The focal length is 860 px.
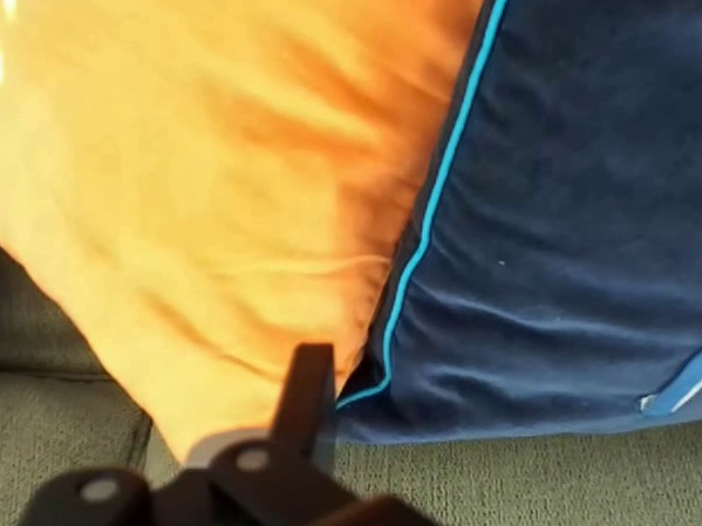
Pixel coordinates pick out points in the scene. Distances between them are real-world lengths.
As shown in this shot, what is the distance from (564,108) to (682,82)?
38 millimetres

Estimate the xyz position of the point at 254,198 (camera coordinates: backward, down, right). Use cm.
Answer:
(-37.3, -2.8, -4.1)

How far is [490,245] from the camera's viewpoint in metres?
0.32

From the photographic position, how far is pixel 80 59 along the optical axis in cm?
40.7

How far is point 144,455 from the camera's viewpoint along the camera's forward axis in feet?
1.99

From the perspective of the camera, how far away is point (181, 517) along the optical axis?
0.11 metres

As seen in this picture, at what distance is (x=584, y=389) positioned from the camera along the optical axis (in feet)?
1.14

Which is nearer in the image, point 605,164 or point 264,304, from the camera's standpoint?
point 605,164

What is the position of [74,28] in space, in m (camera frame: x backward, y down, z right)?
(-0.407, -0.108, -0.127)

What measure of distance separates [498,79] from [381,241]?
108 mm

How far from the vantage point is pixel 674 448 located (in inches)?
20.06

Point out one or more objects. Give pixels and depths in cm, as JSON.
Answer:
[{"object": "navy pillow", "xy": [683, 93], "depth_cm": 26.2}, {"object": "orange pillow", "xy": [179, 104], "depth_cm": 38.2}]

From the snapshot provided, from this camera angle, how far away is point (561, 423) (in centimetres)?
36.6

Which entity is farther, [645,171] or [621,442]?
[621,442]

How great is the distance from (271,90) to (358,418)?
0.511 feet

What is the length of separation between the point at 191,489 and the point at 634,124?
0.672ft

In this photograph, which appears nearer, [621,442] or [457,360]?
[457,360]

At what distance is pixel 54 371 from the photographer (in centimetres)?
65.8
